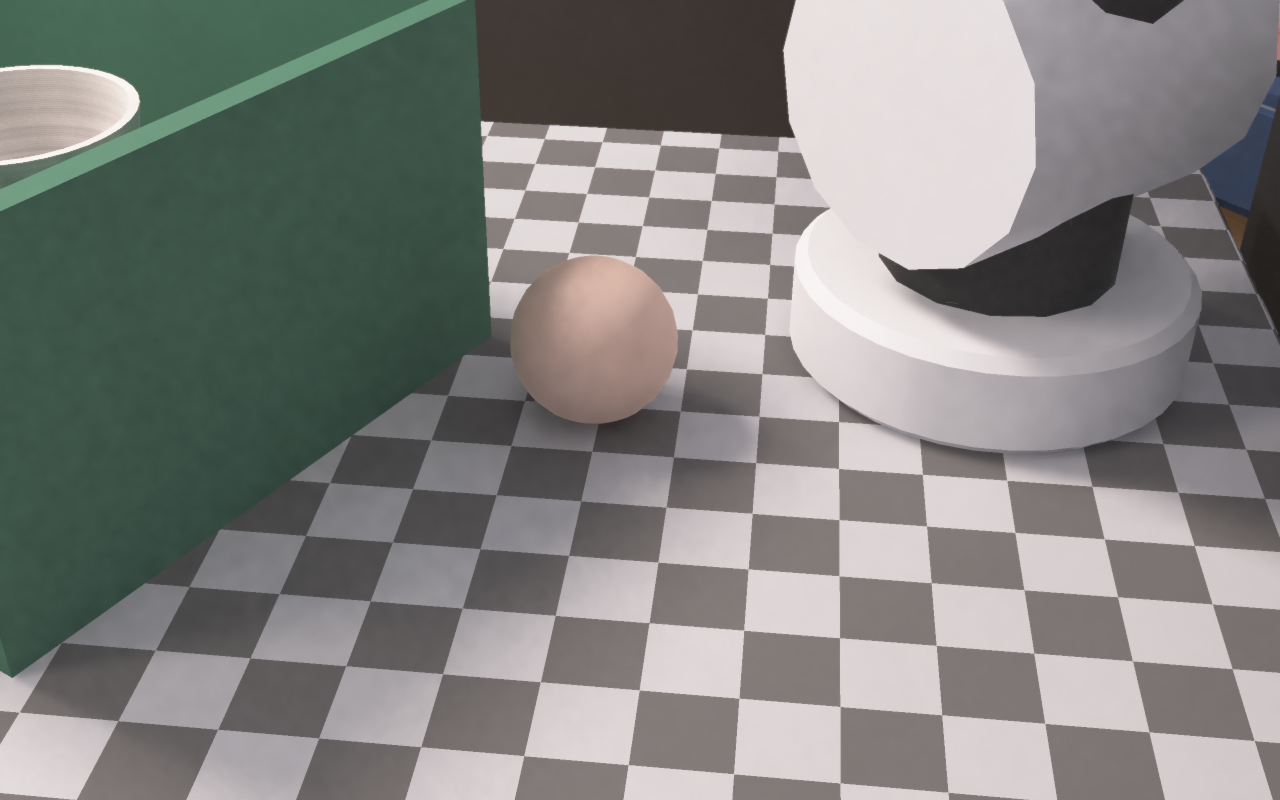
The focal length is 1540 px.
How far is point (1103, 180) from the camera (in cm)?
44.0
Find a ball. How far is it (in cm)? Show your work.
Position in the image: (593, 339)
Edges: (510, 340), (677, 340)
Apparent span = 677 − 510 = 167 px
Actual span ≈ 5.1 cm
Distance = focal length × actual span / apparent span = 1540 × 5.1 / 167 = 47.0 cm
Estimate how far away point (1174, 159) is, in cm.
46.0
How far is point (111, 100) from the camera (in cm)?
50.9
